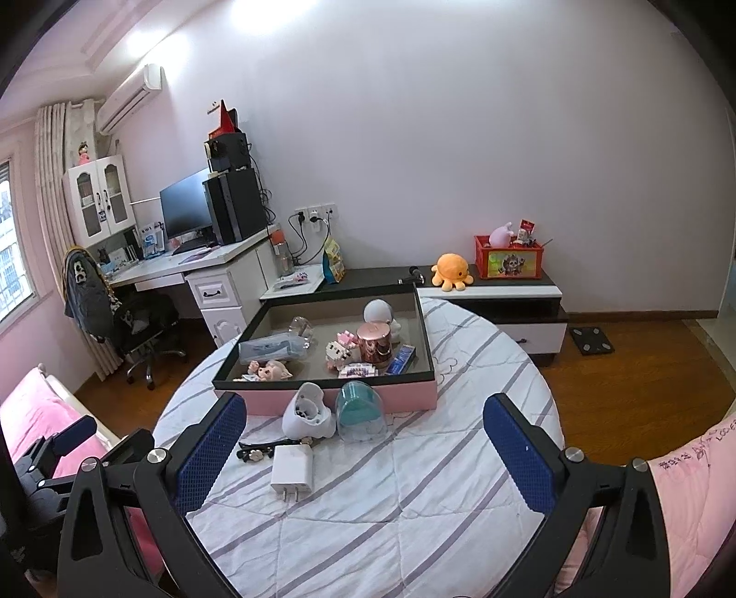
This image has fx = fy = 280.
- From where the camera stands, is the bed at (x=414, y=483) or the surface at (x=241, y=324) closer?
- The bed at (x=414, y=483)
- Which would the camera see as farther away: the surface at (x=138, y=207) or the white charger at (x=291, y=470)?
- The surface at (x=138, y=207)
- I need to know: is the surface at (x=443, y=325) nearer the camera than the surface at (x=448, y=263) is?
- Yes
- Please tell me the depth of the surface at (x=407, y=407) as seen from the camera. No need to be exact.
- 0.32 m
